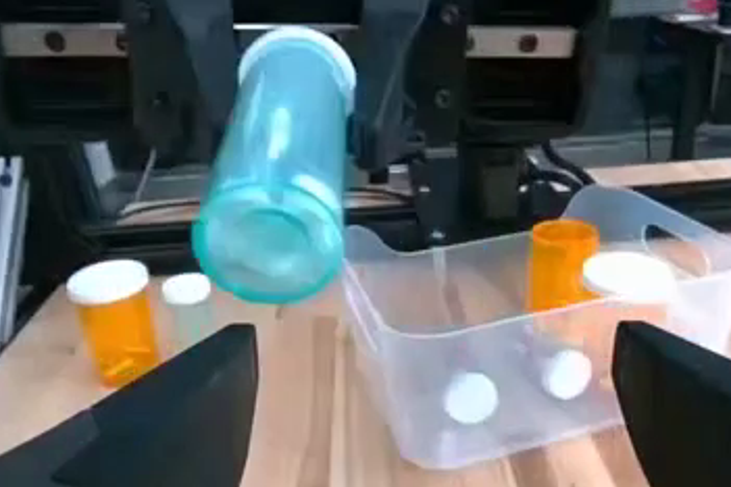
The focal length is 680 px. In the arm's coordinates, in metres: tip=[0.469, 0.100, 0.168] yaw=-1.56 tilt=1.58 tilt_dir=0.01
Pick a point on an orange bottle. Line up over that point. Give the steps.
Orange bottle: pixel (561, 261)
Going straight down, the gripper lands: below the image
Gap right in the image ≈ 0.087 m
Gap up in the image ≈ 0.262 m
Image right, in the arm's axes = (cos(yaw), sin(yaw)) = (cos(-1.56), sin(-1.56)) = (0.011, -1.000)
Image up, in the arm's axes = (-sin(yaw), cos(yaw)) = (1.000, 0.011)
Move = gap right * image right + gap up * image up = 0.087 * (0.011, -1.000) + 0.262 * (1.000, 0.011) = (0.263, -0.084) m
New position = tip + move = (0.469, 0.100) + (0.263, -0.084) = (0.732, 0.016) m
Distance to move = sqrt(0.263^2 + (-0.084)^2) = 0.276 m
Lined up before the move (within 0.02 m)? 0.276 >= 0.02, so no
